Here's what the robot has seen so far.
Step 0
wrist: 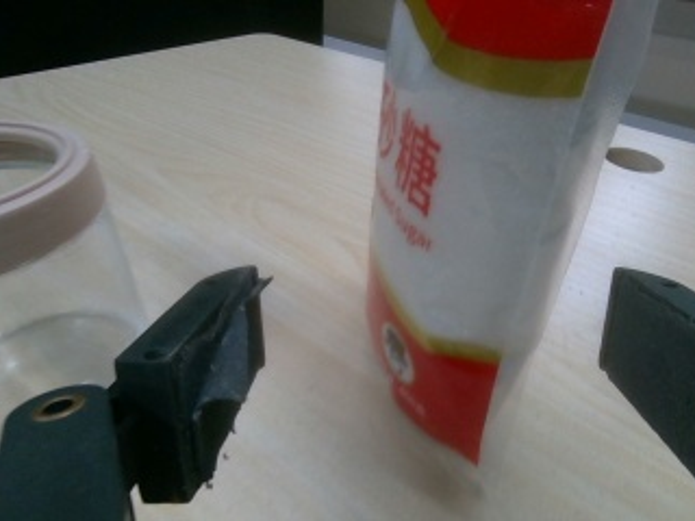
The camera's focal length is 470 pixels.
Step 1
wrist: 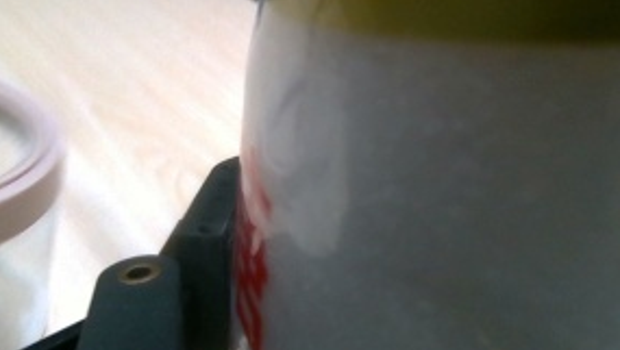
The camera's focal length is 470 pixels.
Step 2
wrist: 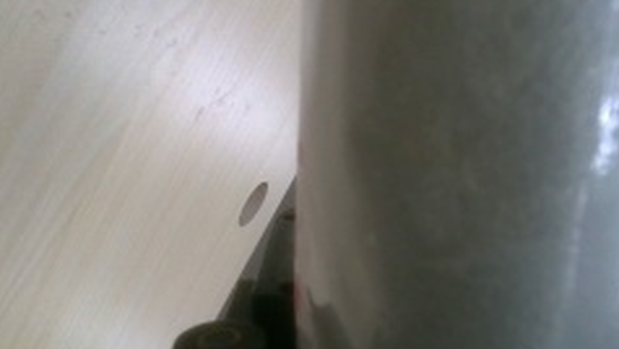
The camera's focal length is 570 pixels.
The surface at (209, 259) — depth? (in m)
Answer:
0.447 metres
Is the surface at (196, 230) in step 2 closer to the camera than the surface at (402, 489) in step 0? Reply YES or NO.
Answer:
NO
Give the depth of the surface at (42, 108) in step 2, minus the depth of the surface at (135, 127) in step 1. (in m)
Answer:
-0.084 metres
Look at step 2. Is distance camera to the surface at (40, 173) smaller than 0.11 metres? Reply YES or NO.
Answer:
NO
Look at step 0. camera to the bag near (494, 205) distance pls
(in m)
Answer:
0.102 metres
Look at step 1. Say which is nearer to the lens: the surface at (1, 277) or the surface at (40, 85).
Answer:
the surface at (1, 277)
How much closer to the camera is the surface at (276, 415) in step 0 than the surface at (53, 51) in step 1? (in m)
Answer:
0.170 metres
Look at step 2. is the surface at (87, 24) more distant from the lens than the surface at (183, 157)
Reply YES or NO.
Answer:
NO
